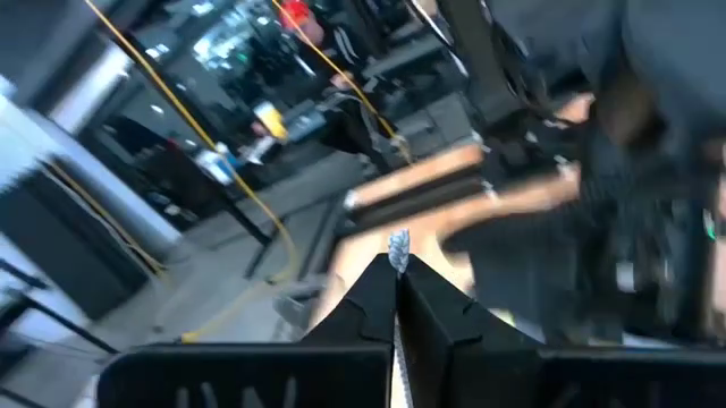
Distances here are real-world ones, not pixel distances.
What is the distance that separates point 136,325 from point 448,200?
3937mm

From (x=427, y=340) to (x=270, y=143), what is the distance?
7.269 feet

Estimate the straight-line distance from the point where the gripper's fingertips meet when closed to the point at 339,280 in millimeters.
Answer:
531

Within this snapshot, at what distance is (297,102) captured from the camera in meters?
2.133

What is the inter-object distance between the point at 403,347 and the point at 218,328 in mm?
2872

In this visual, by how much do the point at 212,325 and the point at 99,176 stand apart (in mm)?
2815

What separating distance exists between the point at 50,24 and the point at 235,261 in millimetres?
2801

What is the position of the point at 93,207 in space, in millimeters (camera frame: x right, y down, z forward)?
(-3059, 8, 4075)

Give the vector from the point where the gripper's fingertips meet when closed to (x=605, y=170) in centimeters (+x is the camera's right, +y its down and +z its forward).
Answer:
(10.6, -3.7, 6.8)

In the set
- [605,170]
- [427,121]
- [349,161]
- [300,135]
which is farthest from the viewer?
[349,161]

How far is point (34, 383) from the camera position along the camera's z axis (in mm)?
3137

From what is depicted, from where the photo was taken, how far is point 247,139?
8.810 feet

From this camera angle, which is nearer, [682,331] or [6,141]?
[682,331]

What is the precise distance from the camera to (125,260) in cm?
416.5

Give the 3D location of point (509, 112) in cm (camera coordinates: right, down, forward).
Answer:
(19.3, -12.7, 49.2)

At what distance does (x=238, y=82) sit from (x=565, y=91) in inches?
149.93

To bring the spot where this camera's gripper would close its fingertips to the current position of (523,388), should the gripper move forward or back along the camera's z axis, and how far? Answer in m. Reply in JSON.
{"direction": "back", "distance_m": 0.071}

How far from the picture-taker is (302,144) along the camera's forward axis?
2.056 meters

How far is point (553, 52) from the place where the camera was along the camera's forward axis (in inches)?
7.88

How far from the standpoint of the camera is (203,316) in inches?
114.19

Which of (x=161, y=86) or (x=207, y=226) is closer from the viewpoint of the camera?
(x=161, y=86)

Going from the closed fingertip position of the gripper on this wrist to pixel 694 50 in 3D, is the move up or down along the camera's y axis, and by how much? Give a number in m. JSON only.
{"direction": "up", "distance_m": 0.070}

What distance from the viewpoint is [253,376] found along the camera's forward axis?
35mm

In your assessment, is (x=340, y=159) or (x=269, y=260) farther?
(x=340, y=159)

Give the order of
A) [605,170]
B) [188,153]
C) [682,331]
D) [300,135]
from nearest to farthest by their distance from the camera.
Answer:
[682,331]
[605,170]
[300,135]
[188,153]

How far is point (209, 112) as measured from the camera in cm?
375.8

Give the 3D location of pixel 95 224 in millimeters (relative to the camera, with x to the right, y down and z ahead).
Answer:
(-3018, 198, 4055)
